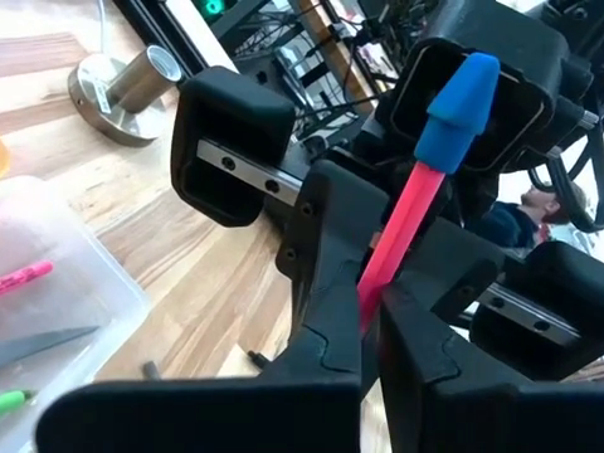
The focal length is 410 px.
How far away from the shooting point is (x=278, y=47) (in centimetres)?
249.3

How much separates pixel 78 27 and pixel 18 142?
18.0 centimetres

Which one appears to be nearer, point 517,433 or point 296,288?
point 517,433

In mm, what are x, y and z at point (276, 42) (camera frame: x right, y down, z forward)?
(-148, -1100, 2458)

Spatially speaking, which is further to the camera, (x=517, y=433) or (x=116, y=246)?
(x=116, y=246)

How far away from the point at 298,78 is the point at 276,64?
9.99 inches

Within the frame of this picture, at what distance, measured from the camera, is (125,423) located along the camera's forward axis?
0.036 meters

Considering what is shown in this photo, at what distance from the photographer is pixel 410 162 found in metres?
0.161

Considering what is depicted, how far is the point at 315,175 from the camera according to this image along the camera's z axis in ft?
0.469

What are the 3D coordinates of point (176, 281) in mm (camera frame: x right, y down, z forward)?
(-120, 53, 406)

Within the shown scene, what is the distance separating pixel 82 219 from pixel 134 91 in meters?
0.138

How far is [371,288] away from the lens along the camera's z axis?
0.102 meters

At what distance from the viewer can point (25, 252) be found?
0.996 feet

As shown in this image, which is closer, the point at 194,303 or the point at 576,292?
the point at 576,292

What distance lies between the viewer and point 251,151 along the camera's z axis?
0.173m

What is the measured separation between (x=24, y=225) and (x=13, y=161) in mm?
58

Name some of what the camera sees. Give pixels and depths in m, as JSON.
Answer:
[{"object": "blue cap", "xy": [461, 107], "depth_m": 0.085}, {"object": "pink pencil", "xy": [404, 227], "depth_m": 0.095}, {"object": "box", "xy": [97, 272], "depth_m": 0.322}]

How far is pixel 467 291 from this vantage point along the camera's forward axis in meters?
0.141
